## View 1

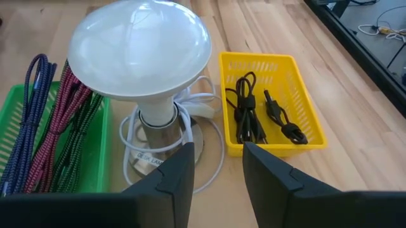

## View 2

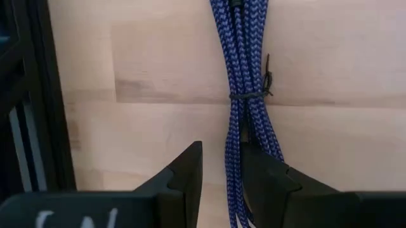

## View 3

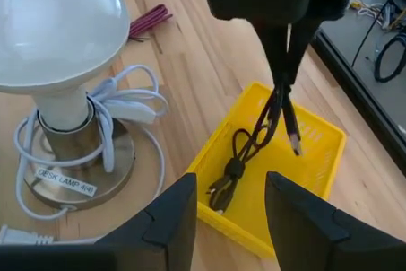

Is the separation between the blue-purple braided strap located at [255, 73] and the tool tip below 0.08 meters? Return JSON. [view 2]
{"answer": true}
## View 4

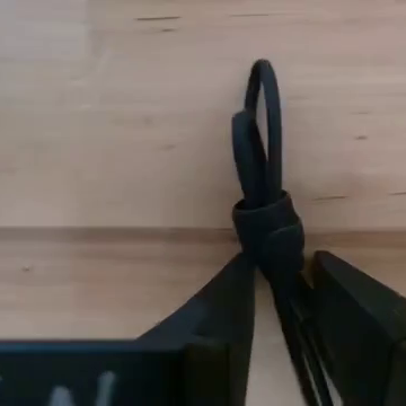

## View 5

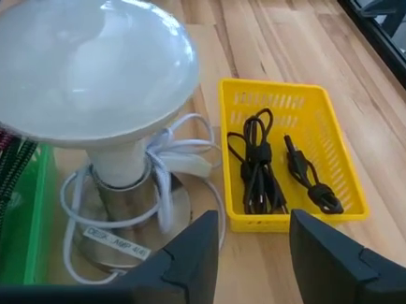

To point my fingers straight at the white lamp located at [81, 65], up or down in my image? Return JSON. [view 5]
{"answer": "up"}
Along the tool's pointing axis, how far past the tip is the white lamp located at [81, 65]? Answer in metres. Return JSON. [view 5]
{"answer_m": 0.027}
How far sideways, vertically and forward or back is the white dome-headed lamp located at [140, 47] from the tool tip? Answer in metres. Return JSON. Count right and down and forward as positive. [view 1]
{"right_m": -0.047, "down_m": -0.051, "forward_m": 0.032}
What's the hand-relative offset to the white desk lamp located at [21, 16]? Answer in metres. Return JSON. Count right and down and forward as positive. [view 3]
{"right_m": -0.091, "down_m": -0.060, "forward_m": 0.040}
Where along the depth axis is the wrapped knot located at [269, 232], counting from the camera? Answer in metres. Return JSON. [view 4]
{"answer_m": 0.090}
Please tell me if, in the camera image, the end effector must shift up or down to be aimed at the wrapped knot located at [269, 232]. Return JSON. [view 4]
{"answer": "up"}
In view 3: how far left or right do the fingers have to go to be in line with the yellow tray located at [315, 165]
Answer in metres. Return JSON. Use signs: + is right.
{"right_m": 0.106}
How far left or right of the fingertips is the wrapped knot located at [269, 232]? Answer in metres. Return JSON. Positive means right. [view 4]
{"right_m": -0.006}
